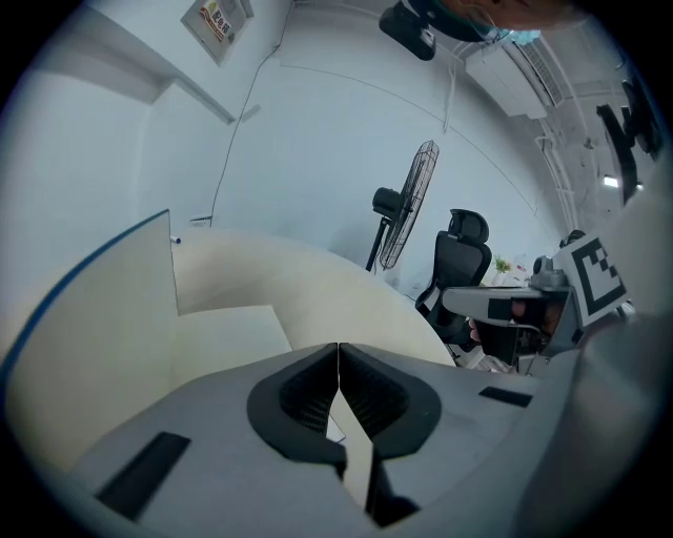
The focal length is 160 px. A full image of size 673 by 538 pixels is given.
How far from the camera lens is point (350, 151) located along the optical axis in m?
1.231

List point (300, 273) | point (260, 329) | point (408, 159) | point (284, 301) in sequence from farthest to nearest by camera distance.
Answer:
point (408, 159) → point (300, 273) → point (284, 301) → point (260, 329)

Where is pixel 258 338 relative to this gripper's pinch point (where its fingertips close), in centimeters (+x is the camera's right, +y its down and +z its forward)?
(-12.0, 5.2, 9.0)

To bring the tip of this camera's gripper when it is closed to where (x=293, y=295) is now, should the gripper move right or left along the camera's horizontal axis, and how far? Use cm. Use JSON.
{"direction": "left", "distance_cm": 10.2}

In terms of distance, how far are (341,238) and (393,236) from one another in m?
0.691

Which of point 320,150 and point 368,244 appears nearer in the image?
point 320,150

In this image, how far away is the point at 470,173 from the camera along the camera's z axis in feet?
4.691

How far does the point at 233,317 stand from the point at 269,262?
10.09 inches

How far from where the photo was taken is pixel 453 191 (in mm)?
1500

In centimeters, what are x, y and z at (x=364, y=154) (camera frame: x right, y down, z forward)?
(24.6, -99.2, 125.6)

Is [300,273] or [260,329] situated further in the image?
[300,273]

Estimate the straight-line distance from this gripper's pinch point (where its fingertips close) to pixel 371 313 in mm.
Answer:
255

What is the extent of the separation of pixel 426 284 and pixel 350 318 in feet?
6.506

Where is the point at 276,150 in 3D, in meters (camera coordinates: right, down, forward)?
(-0.519, -0.971, 1.132)

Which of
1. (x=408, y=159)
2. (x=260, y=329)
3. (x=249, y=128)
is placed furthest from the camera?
(x=408, y=159)

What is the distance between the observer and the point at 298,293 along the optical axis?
1.131 ft

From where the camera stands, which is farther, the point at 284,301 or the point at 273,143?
the point at 273,143

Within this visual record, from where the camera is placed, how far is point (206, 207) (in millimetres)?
1014

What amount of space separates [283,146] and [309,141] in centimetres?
22.9

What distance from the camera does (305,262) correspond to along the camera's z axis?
20.78 inches

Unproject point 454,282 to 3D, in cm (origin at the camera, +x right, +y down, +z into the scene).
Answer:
(79.9, 12.0, 93.1)

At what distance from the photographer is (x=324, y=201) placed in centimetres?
136.9

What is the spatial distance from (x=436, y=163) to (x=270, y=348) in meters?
2.023

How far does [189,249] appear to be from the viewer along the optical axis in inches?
14.91

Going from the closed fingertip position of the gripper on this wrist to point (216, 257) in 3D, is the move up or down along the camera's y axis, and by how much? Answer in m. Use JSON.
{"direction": "up", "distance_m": 0.072}

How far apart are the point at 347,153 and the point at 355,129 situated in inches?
9.73

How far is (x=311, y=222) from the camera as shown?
142.5cm
